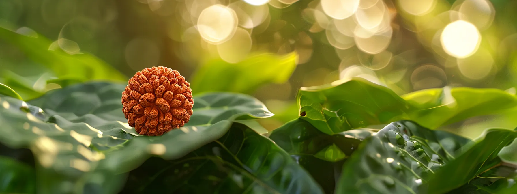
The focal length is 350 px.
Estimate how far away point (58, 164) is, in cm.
8.7
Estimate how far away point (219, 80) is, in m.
0.172
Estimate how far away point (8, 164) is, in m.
0.095
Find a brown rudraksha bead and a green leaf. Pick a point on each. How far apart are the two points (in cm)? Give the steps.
Brown rudraksha bead: at (157, 101), depth ~ 11.5 cm
Green leaf: at (243, 73), depth ~ 17.0 cm
Difference across the image ~ 2.9 cm
Depth difference = 17.0 - 11.5 = 5.5 cm
Total distance = sqrt(difference across the image**2 + depth difference**2) = sqrt(2.9**2 + 5.5**2) = 6.2 cm
